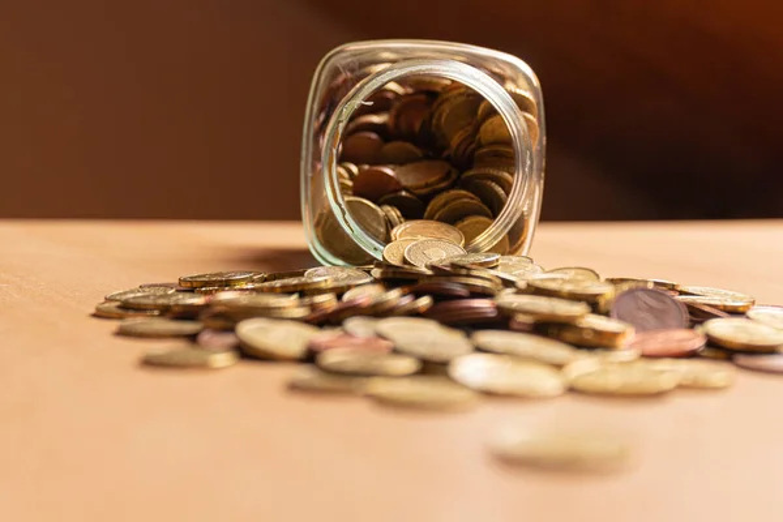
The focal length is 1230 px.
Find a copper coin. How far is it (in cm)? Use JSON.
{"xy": [349, 342], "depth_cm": 25.3}
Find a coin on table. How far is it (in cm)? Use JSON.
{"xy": [561, 449], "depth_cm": 21.2}
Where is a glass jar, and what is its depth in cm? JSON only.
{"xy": [419, 148], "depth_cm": 37.9}
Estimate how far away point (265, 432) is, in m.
0.221
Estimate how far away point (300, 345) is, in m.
0.257
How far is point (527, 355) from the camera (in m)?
0.251
